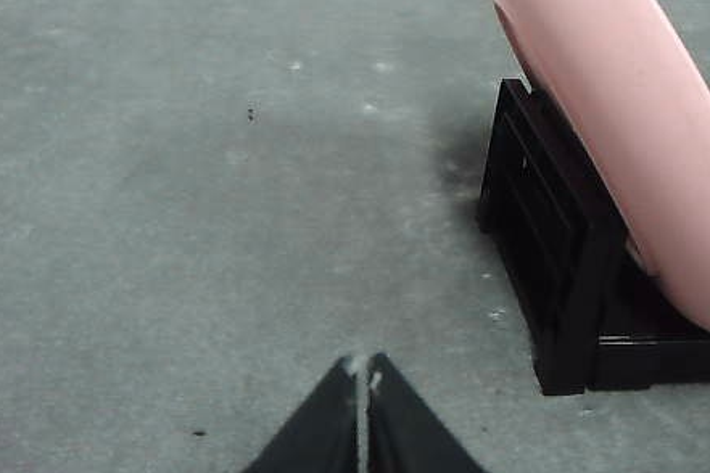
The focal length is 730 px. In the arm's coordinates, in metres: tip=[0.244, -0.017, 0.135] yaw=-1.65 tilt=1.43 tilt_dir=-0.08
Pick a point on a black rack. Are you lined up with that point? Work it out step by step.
Black rack: at (606, 332)
Spot straight below the gripper: below the picture
Error right in the picture ≈ 0.091 m
Error up in the picture ≈ 0.120 m
Picture right, in the arm's axes = (cos(yaw), sin(yaw)) = (cos(-1.65), sin(-1.65)) = (-0.079, -0.997)
Picture up, in the arm's axes = (-sin(yaw), cos(yaw)) = (0.997, -0.079)
Move = error right * picture right + error up * picture up = 0.091 * (-0.079, -0.997) + 0.120 * (0.997, -0.079) = (0.112, -0.100) m
Target = tip + move = (0.244, -0.017) + (0.112, -0.100) = (0.356, -0.117) m
Distance to move = sqrt(0.112^2 + (-0.100)^2) = 0.150 m
Lined up (within 0.02 m)? 0.150 >= 0.02, so no
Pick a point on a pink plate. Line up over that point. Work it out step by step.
Pink plate: at (596, 41)
Spot straight below the gripper: below the picture
Error right in the picture ≈ 0.063 m
Error up in the picture ≈ 0.106 m
Picture right, in the arm's axes = (cos(yaw), sin(yaw)) = (cos(-1.65), sin(-1.65)) = (-0.079, -0.997)
Picture up, in the arm's axes = (-sin(yaw), cos(yaw)) = (0.997, -0.079)
Move = error right * picture right + error up * picture up = 0.063 * (-0.079, -0.997) + 0.106 * (0.997, -0.079) = (0.101, -0.071) m
Target = tip + move = (0.244, -0.017) + (0.101, -0.071) = (0.345, -0.088) m
Distance to move = sqrt(0.101^2 + (-0.071)^2) = 0.123 m
Lined up before the move (within 0.02 m)? 0.123 >= 0.02, so no
